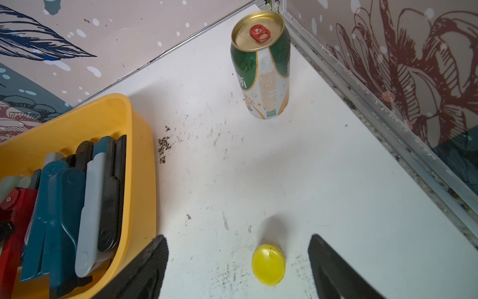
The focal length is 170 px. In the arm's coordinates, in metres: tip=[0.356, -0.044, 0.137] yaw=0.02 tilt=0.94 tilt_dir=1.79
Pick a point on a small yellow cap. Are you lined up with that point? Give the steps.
Small yellow cap: pixel (268, 264)
Going straight down, the gripper lands at: (265, 238)
Gap right in the image ~ 0.007 m
Gap up in the image ~ -0.020 m
Image right, in the arm's axes = (cos(yaw), sin(yaw)) = (cos(0.02), sin(0.02)) = (1.000, 0.020)
Image up, in the arm's axes = (-sin(yaw), cos(yaw)) = (-0.020, 1.000)
Move = gap right * image right + gap up * image up = 0.007 * (1.000, 0.020) + (-0.020) * (-0.020, 1.000) = (0.007, -0.020) m
New position = tip + move = (0.356, -0.044) + (0.007, -0.020) = (0.363, -0.064) m
Length of the move = sqrt(0.007**2 + (-0.020)**2) = 0.021 m
Lined up (within 0.02 m)? 0.021 >= 0.02, so no
